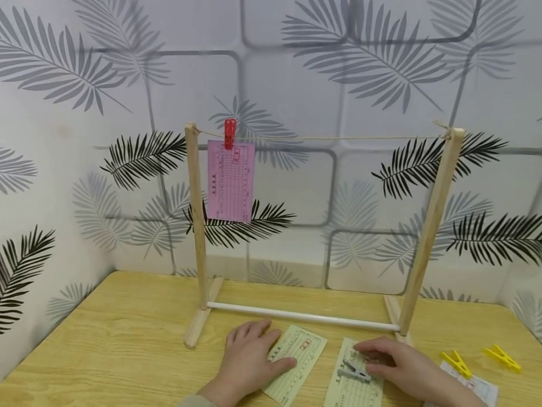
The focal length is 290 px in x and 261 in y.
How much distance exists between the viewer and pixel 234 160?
1.646ft

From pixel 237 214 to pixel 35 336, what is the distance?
0.500m

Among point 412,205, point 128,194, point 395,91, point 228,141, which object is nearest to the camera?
point 228,141

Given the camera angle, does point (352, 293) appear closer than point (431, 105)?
No

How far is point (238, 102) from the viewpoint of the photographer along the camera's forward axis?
1.891 feet

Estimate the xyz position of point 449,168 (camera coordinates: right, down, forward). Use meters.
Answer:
(0.259, -0.056, 0.436)

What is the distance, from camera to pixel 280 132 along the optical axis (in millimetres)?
596

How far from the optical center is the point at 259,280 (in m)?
0.765

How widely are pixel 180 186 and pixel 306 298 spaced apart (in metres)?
0.423

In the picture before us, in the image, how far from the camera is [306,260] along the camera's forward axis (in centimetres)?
71.0

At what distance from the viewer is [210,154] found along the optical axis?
1.673ft

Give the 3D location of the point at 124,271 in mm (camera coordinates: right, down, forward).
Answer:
(-408, 211, 796)

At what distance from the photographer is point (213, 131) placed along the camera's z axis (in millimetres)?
601

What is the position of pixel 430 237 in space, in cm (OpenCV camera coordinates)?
(26.4, 6.2, 49.5)

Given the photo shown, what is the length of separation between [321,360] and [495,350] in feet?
1.101

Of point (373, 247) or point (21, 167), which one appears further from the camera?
point (373, 247)

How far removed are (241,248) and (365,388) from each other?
0.393 meters

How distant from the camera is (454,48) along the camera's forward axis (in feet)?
1.648

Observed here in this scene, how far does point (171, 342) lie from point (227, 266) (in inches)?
9.17

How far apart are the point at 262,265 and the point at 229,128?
1.324 feet

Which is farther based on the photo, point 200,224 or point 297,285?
point 297,285

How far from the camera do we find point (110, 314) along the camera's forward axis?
0.660 m

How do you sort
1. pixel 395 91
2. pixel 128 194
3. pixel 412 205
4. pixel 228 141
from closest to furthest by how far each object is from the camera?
pixel 228 141 < pixel 395 91 < pixel 412 205 < pixel 128 194
